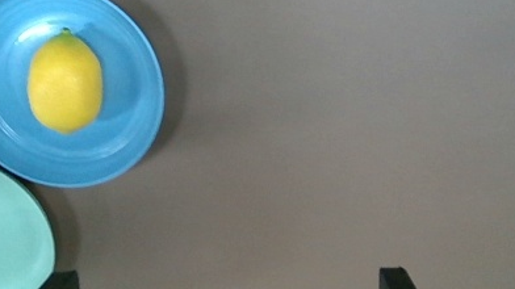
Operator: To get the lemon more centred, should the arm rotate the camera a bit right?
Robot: no
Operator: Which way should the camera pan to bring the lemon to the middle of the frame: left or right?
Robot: left
